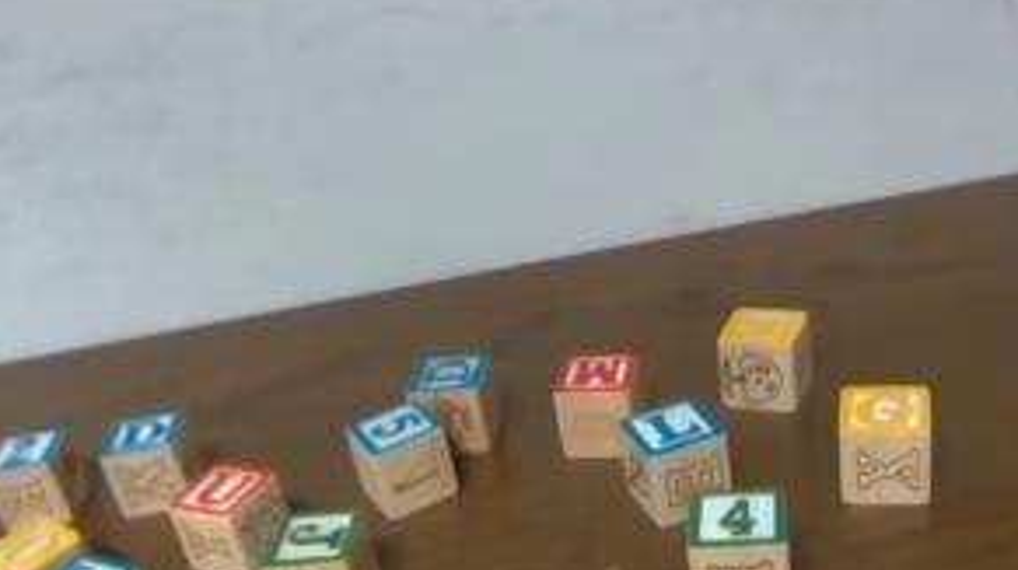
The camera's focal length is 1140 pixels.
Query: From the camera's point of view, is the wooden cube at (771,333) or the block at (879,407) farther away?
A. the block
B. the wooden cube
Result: B
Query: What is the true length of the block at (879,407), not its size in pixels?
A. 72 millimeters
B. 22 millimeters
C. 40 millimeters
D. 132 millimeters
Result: C
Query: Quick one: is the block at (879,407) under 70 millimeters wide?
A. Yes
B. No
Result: A
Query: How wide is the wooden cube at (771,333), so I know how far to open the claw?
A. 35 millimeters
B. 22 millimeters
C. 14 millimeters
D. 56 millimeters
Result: A
